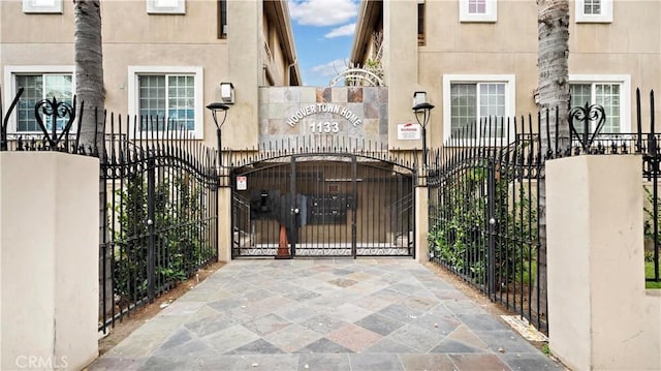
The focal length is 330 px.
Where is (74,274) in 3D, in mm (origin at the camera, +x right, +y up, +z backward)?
(-2313, -804, -2969)

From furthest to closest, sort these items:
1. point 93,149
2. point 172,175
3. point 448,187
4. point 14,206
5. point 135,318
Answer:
point 448,187
point 172,175
point 135,318
point 93,149
point 14,206

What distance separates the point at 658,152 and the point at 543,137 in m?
1.31

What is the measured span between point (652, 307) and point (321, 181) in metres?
7.60

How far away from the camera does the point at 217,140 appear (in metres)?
8.48

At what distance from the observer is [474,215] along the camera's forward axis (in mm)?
5723

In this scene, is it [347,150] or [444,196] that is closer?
[444,196]

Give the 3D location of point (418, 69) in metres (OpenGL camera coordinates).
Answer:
(2.40, 3.15, -8.92)

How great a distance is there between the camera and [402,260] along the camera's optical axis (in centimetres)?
772

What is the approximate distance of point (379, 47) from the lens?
41.0ft

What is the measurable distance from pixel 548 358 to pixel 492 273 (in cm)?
175

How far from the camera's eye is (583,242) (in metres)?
2.88

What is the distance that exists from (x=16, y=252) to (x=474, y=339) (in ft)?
14.6

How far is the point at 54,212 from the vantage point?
2756mm

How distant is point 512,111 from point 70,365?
1014 cm

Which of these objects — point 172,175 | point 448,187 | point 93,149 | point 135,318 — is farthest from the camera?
point 448,187

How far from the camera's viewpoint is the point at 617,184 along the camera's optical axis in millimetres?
2826

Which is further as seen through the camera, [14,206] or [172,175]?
[172,175]

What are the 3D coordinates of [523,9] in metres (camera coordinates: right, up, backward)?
(5.32, 4.85, -9.06)

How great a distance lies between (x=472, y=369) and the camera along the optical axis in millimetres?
3068

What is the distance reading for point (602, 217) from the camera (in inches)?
111

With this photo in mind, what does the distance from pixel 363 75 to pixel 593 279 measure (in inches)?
321

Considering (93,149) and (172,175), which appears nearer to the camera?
(93,149)
